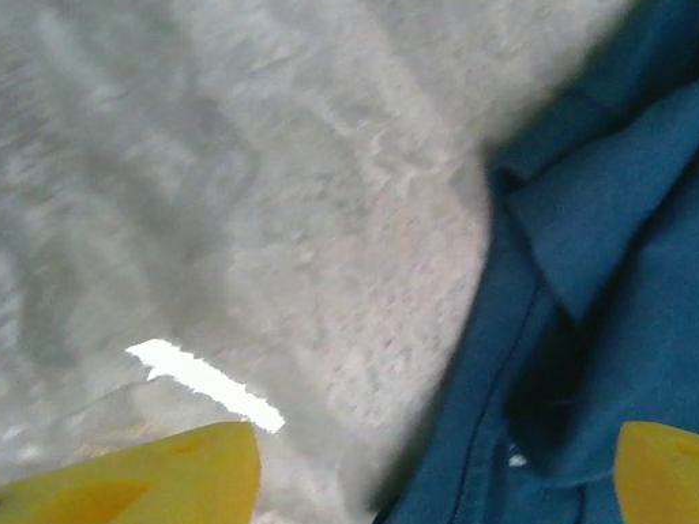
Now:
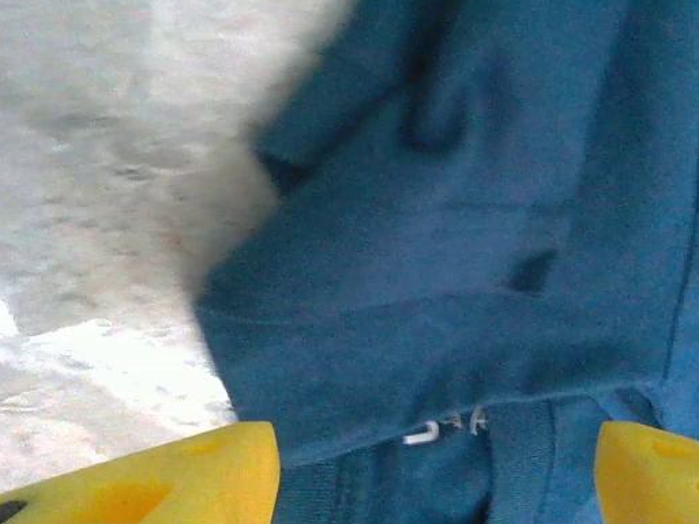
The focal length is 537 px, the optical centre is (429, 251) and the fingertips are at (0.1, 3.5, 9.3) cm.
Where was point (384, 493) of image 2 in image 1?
[493, 505]
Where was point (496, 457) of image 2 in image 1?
[587, 493]
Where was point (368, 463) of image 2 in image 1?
[486, 474]
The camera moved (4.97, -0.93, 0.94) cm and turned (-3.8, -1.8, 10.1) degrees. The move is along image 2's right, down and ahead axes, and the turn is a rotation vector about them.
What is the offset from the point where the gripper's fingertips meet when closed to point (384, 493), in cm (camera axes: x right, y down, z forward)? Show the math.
Match in image 1: (493, 505)
Lens distortion: small
Corrected for the turn = (493, 505) rotated by (3.8, 1.8, -10.1) degrees = (548, 448)
Disparity in x = 548 − 384 = 164 px
Pixels from centre = 548 − 429 = 119 px
Depth = (focal length × move right − pixels from centre × move ahead) ÷ disparity = (537 × 4.97 − 119 × 0.94) ÷ 164 = (2668.89 − 111.86) ÷ 164 = 2557.03 ÷ 164 = 15.6 cm
Right of the camera = (x − centre x) × depth ÷ focal length = (384 − 429) × 15.6 ÷ 537 = -1.3 cm
Down from the camera = (y − centre y) × depth ÷ focal length = (493 − 251) × 15.6 ÷ 537 = 7.0 cm
Offset = (right, down, depth) − fingertips = (-1.3, 7.0, 15.6) − (0.1, 3.5, 9.3) = (-1.4, 3.5, 6.3) cm
Is that point where the fingertips would close? no
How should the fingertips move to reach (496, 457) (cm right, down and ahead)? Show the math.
Match in image 1: (587, 493)
Lens distortion: small
Corrected for the turn = (587, 493) rotated by (3.8, 1.8, -10.1) degrees = (638, 422)
Disparity in x = 638 − 496 = 142 px
Pixels from centre = 638 − 429 = 209 px
Depth = (focal length × move right − pixels from centre × move ahead) ÷ disparity = (537 × 4.97 − 209 × 0.94) ÷ 142 = (2668.89 − 196.46) ÷ 142 = 2472.43 ÷ 142 = 17.4 cm
Right of the camera = (x − centre x) × depth ÷ focal length = (496 − 429) × 17.4 ÷ 537 = 2.2 cm
Down from the camera = (y − centre y) × depth ÷ focal length = (457 − 251) × 17.4 ÷ 537 = 6.7 cm
Offset = (right, down, depth) − fingertips = (2.2, 6.7, 17.4) − (0.1, 3.5, 9.3) = (2.1, 3.2, 8.1) cm
Is that point where the fingertips would close? no
